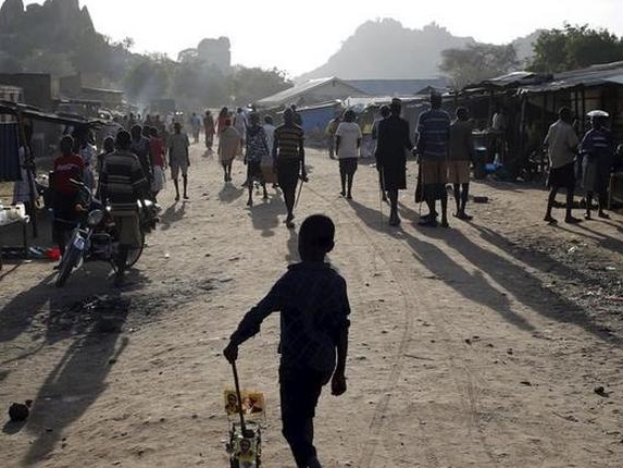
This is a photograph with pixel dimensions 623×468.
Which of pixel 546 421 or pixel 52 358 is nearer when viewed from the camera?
pixel 546 421

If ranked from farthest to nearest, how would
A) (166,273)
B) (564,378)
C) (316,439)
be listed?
1. (166,273)
2. (564,378)
3. (316,439)

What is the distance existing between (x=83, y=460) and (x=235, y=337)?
1644 millimetres

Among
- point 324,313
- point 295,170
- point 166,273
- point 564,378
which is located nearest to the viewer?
point 324,313

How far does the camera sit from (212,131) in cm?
3791

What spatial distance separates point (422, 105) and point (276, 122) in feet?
61.8

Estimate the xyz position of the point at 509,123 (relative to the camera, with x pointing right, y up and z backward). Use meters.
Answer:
(5.32, 2.97, -23.63)

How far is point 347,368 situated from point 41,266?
21.4 feet

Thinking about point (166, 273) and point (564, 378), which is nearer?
point (564, 378)

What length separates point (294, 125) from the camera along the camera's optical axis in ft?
45.5

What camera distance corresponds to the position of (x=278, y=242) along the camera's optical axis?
41.3 ft

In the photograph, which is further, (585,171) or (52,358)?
(585,171)

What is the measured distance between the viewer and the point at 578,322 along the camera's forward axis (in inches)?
313

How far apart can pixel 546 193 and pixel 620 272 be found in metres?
9.09

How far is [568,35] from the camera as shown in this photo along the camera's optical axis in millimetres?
45848

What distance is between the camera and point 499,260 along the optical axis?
430 inches

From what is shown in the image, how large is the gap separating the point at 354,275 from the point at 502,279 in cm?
166

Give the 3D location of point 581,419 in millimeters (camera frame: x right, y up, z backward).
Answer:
(1699, -1168, -5523)

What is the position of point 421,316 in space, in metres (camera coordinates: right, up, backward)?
(1.01, -0.75, -8.09)

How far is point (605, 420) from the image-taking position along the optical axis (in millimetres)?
5500

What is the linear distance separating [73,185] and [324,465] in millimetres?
7318

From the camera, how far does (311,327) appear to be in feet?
13.8

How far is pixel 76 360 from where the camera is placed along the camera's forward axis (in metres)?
7.58
